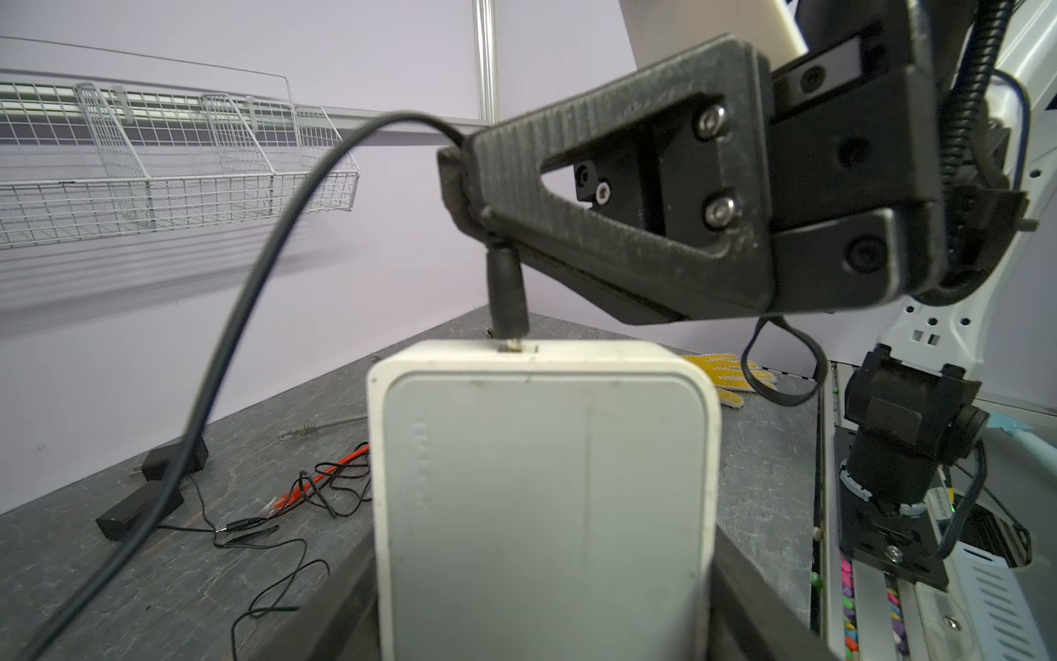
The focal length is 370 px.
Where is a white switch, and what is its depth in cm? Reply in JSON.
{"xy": [543, 487], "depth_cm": 7.5}
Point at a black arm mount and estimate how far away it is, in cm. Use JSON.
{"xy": [909, 434], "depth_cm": 32.2}
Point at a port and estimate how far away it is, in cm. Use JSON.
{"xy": [517, 346], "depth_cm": 8.0}
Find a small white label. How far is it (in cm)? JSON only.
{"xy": [938, 497], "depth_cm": 38.6}
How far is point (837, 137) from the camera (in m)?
0.089
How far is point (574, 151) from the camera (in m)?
0.084
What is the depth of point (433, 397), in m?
0.074
